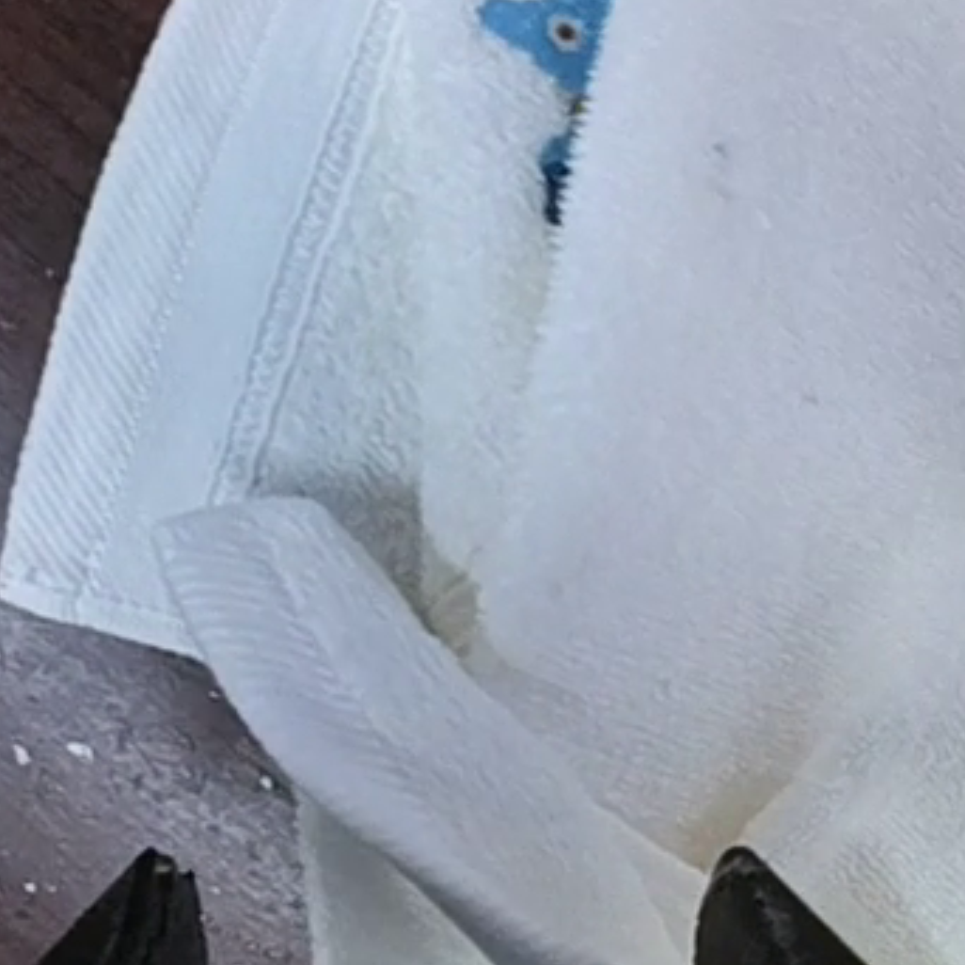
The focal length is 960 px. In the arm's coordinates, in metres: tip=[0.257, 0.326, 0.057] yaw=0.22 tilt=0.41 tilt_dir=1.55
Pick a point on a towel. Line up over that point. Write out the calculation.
Towel: pixel (545, 385)
Going straight down, the gripper lands at: (445, 897)
Gap right in the picture ≈ 0.016 m
Gap up in the picture ≈ 0.055 m
Picture right, in the arm's axes = (cos(yaw), sin(yaw)) = (cos(0.22), sin(0.22)) = (0.976, 0.218)
Picture up, in the arm's axes = (-sin(yaw), cos(yaw)) = (-0.218, 0.976)
Move = gap right · picture right + gap up · picture up = 0.016 · (0.976, 0.218) + 0.055 · (-0.218, 0.976) = (0.004, 0.057) m
Target = tip + move = (0.257, 0.326) + (0.004, 0.057) = (0.261, 0.383) m
Distance to move = √(0.004² + 0.057²) = 0.057 m
Lined up to begin with (within 0.02 m)? 0.057 ≥ 0.02, so no
